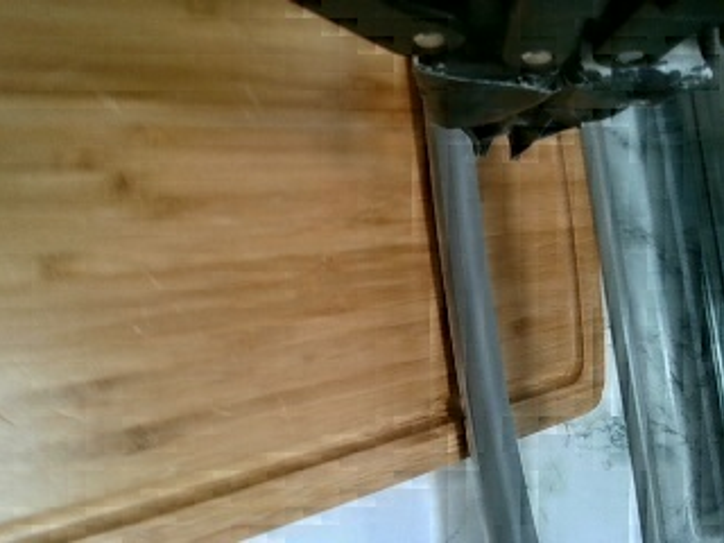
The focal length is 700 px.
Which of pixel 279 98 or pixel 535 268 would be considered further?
pixel 535 268

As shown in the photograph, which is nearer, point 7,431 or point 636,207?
point 7,431

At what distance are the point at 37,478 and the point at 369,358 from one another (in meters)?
0.11

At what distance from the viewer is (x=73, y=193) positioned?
0.640 feet

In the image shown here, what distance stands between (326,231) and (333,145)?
0.03 m

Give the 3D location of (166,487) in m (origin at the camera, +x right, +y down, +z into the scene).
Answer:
(-0.055, 0.061, 0.199)

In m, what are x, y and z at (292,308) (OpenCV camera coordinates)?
(-0.023, 0.012, 0.229)

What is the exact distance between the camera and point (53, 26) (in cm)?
19.9

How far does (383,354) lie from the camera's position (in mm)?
247

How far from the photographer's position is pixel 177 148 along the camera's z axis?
0.21 meters

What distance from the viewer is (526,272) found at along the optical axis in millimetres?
296

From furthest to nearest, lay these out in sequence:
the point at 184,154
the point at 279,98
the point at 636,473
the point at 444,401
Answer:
the point at 636,473
the point at 444,401
the point at 279,98
the point at 184,154

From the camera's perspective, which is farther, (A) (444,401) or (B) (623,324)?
(B) (623,324)

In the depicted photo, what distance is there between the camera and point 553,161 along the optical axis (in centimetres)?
31.6

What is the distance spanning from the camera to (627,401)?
35.6 cm

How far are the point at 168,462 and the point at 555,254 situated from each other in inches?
7.39

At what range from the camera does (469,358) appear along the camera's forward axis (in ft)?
0.83

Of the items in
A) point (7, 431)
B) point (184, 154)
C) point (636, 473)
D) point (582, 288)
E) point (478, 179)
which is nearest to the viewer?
point (7, 431)

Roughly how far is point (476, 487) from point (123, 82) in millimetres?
203

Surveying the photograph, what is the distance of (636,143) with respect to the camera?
38.5 cm

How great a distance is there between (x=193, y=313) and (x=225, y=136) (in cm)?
5.8

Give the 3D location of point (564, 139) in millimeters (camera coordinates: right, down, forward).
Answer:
(94, -62, 324)

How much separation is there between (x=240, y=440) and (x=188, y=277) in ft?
0.17
